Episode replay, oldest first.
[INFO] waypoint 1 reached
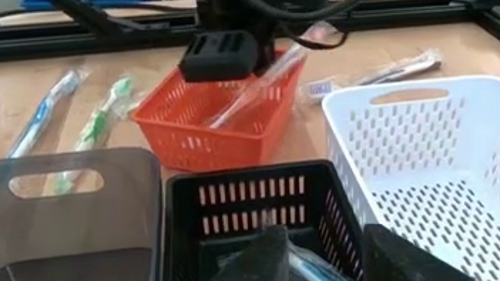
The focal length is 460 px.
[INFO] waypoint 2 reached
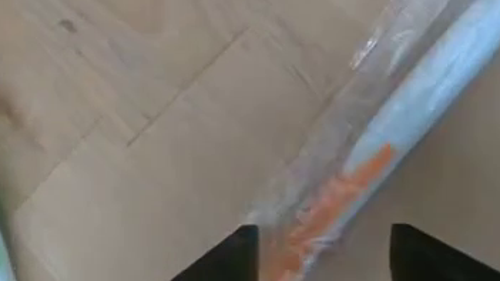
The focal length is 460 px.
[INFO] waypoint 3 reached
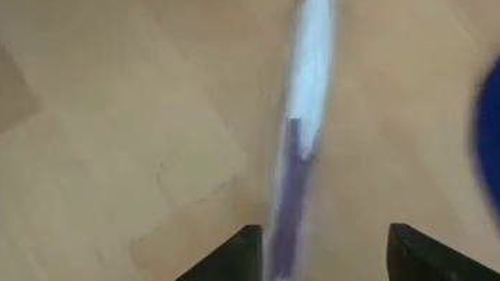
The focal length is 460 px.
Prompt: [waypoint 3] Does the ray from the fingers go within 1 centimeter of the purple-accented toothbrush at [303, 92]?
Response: No.

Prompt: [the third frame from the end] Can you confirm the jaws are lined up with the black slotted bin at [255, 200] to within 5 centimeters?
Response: No.

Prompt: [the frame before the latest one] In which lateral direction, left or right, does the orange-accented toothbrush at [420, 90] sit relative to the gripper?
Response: right

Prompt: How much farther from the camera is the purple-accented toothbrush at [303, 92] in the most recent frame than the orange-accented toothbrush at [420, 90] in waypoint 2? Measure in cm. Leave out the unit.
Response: 4.0

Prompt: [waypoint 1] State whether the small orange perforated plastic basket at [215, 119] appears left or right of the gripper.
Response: left

